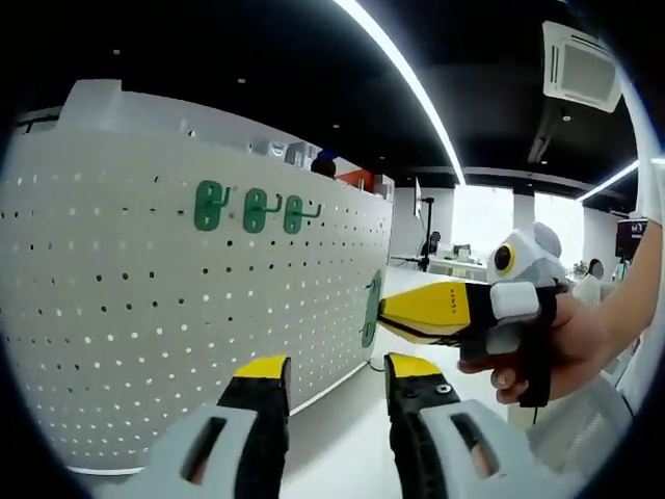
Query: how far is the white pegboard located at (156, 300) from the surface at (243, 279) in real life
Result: Around 9.3 cm.
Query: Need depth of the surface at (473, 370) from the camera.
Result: 12.1 cm from the camera.
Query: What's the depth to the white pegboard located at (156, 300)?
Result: Approximately 13.7 cm.
